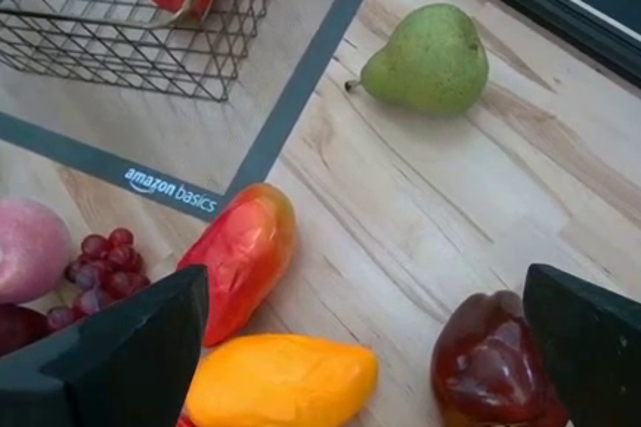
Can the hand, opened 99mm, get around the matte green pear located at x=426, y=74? Yes.
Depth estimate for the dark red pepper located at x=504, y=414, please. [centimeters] Around 23.4cm.
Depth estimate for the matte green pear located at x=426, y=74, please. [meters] Around 0.340m.
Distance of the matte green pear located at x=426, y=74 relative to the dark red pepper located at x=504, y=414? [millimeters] Around 222mm.
